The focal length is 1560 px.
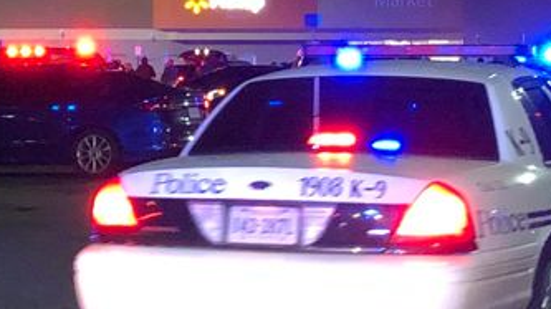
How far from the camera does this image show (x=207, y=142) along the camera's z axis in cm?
834

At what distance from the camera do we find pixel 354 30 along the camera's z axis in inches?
2324

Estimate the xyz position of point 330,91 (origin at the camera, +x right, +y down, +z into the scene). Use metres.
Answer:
(0.29, -0.34, 8.39)

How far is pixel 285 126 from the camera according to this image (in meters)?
8.34

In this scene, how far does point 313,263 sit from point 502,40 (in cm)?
4881

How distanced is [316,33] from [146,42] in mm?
7036

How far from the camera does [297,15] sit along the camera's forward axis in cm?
5997

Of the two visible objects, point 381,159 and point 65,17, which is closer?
point 381,159

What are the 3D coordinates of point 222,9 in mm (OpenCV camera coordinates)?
(-2032, -5599, 60185)

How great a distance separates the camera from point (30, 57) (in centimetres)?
3168

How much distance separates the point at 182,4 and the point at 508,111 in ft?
174

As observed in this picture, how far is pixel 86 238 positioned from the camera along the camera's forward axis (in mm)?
14210

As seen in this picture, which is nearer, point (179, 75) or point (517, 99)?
point (517, 99)

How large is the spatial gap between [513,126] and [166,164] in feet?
5.83

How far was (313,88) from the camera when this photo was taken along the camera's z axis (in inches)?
331

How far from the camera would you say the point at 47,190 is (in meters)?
19.7

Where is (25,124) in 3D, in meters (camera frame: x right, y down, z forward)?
(-3.45, -0.41, 21.71)

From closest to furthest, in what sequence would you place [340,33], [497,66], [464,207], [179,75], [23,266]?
1. [464,207]
2. [497,66]
3. [23,266]
4. [179,75]
5. [340,33]

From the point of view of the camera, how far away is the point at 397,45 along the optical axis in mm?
10976

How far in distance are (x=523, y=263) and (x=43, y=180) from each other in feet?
48.3

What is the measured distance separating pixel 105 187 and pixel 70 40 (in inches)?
2055

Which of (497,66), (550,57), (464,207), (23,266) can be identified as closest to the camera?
(464,207)

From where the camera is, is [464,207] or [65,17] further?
[65,17]
